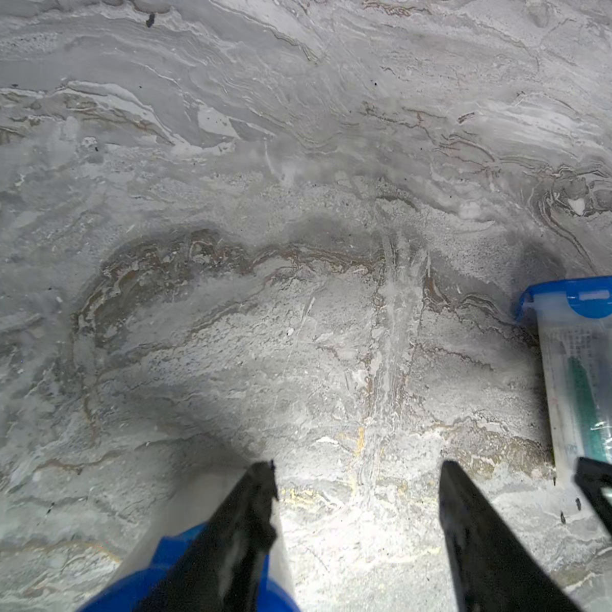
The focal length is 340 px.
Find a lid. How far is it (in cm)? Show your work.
Position in the image: (593, 294)
Edges: (589, 277), (589, 317)
Size in pixels = 317 - 277 = 40 px
True size ≈ 2.8 cm
Depth = focal length * true size / size in pixels = 340 * 2.8 / 40 = 23.8 cm
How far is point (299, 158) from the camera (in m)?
0.286
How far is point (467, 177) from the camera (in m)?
0.327
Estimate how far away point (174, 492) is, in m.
0.218
